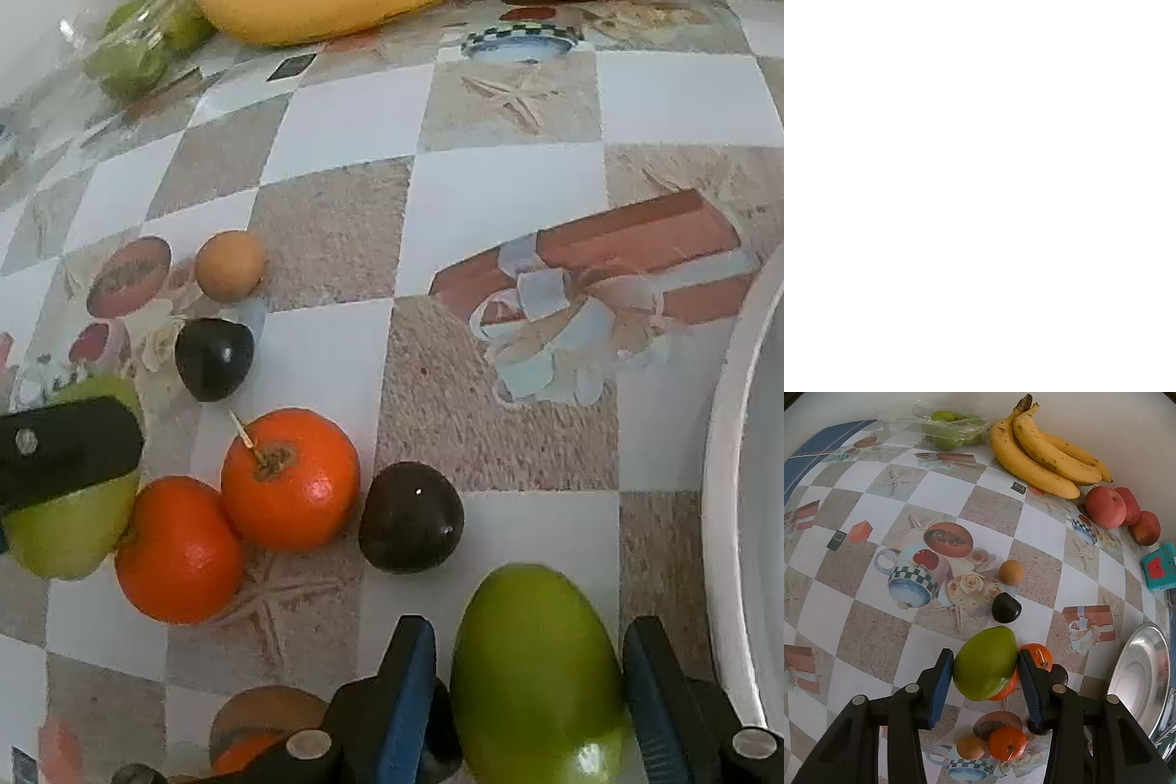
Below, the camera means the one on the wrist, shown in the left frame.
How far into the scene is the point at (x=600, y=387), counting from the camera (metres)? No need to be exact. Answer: 0.15 m
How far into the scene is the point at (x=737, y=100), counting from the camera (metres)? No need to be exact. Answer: 0.18 m
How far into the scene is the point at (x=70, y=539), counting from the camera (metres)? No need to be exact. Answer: 0.13 m
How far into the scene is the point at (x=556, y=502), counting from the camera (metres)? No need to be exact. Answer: 0.14 m
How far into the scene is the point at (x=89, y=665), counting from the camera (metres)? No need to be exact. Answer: 0.18 m
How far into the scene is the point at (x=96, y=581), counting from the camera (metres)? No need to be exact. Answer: 0.19 m
